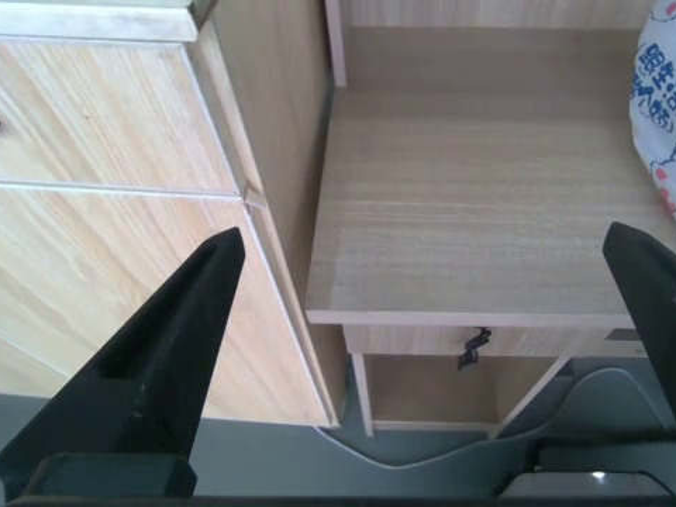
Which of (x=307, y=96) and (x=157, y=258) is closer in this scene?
(x=157, y=258)

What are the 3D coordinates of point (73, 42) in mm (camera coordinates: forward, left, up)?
(271, 145, 116)

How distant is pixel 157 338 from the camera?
0.316 feet

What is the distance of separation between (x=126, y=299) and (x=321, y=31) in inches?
14.92

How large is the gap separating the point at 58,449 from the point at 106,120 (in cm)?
29.2

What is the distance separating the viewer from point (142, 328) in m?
0.096

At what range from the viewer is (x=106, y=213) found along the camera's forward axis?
1.341 ft

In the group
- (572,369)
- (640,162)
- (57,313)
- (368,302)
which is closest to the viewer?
(368,302)

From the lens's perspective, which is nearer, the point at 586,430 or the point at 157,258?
the point at 157,258

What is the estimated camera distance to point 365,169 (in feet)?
1.697

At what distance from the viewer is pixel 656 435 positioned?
961 mm

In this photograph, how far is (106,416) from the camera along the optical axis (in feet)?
0.252

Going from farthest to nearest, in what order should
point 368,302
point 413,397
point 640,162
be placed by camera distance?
1. point 413,397
2. point 640,162
3. point 368,302

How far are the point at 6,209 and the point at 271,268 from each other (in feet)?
0.751

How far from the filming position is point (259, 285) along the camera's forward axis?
1.574 feet

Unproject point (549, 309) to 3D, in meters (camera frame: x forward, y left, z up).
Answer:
(0.408, -0.192, -0.051)

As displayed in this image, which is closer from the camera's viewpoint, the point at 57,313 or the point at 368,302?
the point at 368,302

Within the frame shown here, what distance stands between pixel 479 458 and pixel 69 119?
963mm

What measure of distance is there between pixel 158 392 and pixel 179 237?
35.6 centimetres

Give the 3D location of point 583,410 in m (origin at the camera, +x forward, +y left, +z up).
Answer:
(1.004, -0.556, -0.356)

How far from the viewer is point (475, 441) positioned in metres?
0.991

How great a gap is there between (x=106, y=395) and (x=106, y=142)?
0.300 meters

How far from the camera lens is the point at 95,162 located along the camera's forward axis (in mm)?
356
